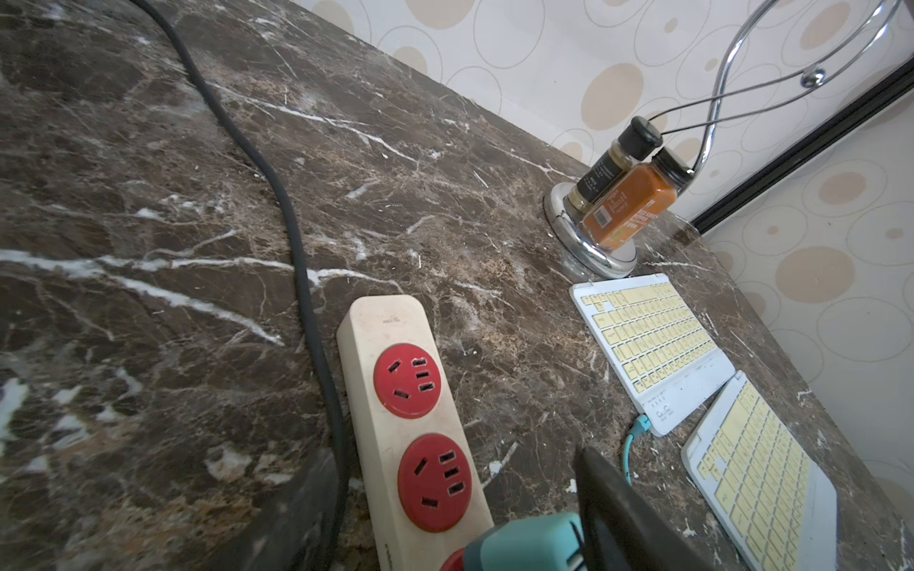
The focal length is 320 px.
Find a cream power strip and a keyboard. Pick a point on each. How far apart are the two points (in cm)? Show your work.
Cream power strip: pixel (423, 490), depth ≈ 13.9 cm
Keyboard: pixel (671, 365), depth ≈ 34.8 cm
Gap across the image ≈ 25.0 cm
Depth gap = 34.8 - 13.9 = 20.9 cm
Distance = √(gap across the image² + depth gap²) = √(25.0² + 20.9²) = 32.6 cm
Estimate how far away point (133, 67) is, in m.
0.223
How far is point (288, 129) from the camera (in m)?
0.265
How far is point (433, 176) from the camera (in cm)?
33.3
